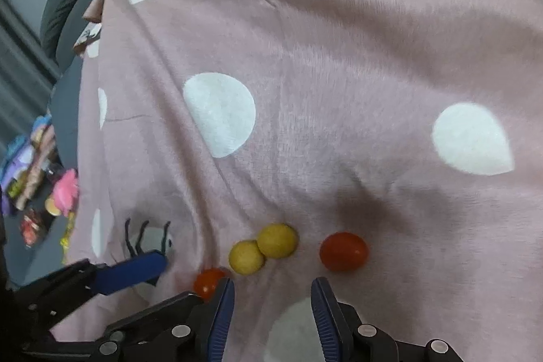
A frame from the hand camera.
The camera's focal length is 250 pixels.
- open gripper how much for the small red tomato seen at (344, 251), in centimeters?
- Close to 3.1cm.
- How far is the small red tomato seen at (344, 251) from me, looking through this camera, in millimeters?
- Roughly 146mm.
